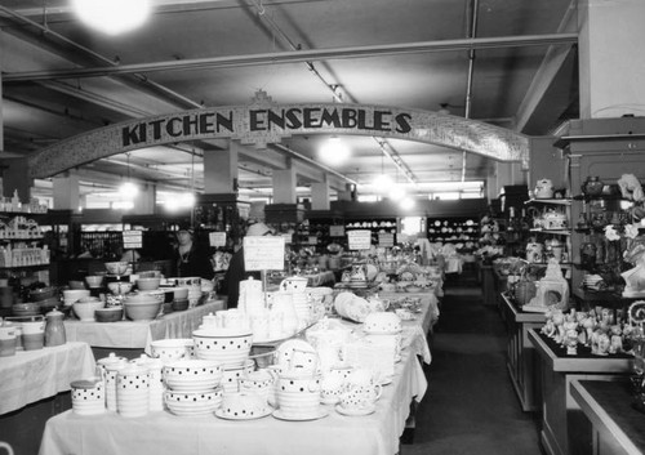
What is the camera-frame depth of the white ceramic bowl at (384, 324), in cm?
315.2
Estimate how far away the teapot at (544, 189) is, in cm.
673.0
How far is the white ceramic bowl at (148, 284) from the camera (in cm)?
554.7
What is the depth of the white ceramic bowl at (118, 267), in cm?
602.3
